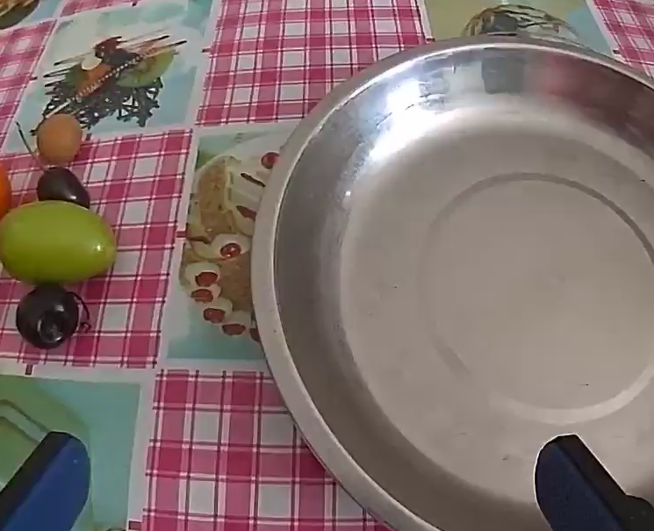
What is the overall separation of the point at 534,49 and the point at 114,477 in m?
0.27

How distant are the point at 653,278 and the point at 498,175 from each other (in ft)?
0.28

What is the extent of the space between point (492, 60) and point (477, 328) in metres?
0.13

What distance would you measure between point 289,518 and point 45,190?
0.18 meters

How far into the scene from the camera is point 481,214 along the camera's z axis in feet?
0.75

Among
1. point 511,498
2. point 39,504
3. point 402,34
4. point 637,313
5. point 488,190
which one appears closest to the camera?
point 39,504

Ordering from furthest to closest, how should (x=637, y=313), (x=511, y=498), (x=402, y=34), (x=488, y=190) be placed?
(x=402, y=34)
(x=488, y=190)
(x=637, y=313)
(x=511, y=498)

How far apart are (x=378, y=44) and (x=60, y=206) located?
0.625ft

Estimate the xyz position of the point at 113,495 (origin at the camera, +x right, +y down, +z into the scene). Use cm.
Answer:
(-8.0, 8.6, 17.9)

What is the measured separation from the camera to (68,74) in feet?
0.97

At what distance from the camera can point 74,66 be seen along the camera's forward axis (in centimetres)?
30.0

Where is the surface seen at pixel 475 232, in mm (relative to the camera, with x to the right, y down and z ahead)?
(64, -14, 226)

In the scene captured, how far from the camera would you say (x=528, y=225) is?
0.23 meters

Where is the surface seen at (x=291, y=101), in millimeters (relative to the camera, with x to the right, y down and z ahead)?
(-18, -84, 268)

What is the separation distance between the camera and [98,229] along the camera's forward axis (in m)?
0.21

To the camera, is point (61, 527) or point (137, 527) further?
point (137, 527)

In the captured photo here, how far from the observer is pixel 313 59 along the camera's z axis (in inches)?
11.15

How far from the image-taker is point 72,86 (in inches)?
11.46

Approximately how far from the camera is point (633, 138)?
0.24 metres

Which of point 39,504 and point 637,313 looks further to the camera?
point 637,313

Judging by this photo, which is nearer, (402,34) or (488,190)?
(488,190)

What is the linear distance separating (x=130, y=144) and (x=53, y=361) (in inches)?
4.65

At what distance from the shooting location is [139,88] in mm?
283
